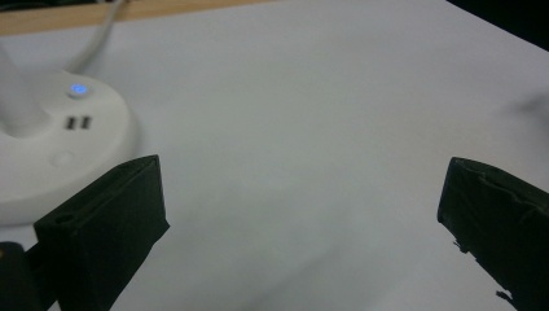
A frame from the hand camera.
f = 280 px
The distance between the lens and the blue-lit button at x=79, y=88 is 207 millimeters.
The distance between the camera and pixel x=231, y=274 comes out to 171 millimeters.
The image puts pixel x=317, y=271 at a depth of 180 millimeters.
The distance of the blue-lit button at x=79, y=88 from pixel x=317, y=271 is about 214 millimeters.
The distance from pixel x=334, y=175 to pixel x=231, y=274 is 112 millimeters.
